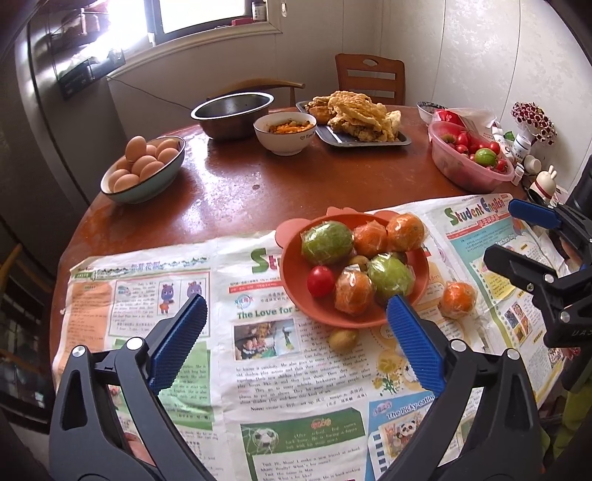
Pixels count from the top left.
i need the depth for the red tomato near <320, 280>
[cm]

approx. 20.8 cm

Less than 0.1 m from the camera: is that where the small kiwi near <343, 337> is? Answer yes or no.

no

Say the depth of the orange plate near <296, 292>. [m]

approx. 0.209 m

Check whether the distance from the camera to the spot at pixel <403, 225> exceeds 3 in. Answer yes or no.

yes

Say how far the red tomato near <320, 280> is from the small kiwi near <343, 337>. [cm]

approx. 5.7 cm

